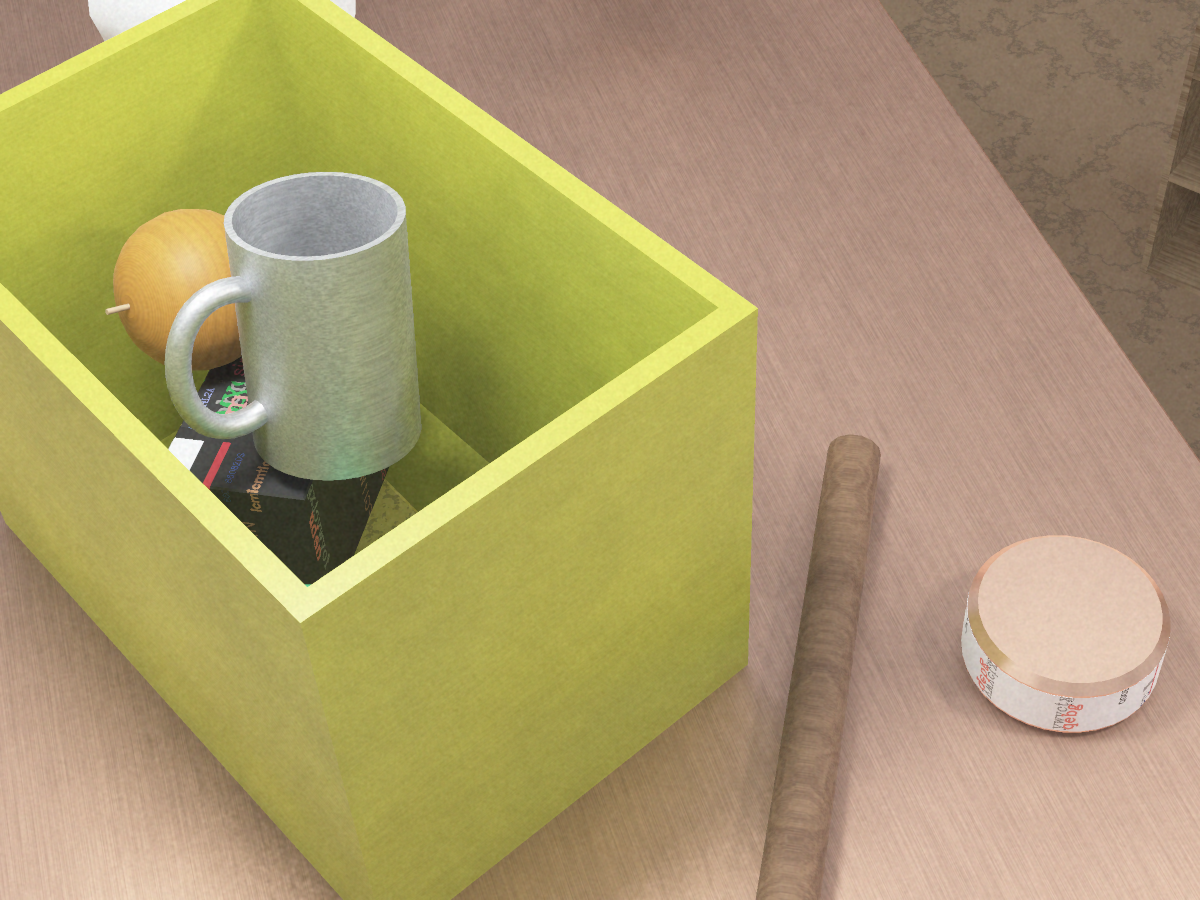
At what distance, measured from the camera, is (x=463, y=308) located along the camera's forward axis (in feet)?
2.813

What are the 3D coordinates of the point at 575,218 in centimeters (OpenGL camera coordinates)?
(-0.9, 8.8, -73.3)

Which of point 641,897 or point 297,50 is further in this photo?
point 297,50

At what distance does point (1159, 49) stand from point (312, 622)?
2.052m

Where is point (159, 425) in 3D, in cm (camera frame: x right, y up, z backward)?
(-21.5, 1.2, -94.3)

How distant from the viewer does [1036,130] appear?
2.327 metres

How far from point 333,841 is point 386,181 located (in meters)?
0.289

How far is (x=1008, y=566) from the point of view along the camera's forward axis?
0.837 m

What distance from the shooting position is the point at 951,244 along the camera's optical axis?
1022mm

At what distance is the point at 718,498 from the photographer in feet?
2.448

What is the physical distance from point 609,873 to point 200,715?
18.2 centimetres

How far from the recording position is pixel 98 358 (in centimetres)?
89.0

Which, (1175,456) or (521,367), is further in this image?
(1175,456)

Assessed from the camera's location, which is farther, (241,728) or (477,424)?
(477,424)

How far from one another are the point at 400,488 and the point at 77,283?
0.177m

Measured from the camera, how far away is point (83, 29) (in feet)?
3.866

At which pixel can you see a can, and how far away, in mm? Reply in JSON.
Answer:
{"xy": [1065, 633], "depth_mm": 813}

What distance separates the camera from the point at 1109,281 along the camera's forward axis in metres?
2.153
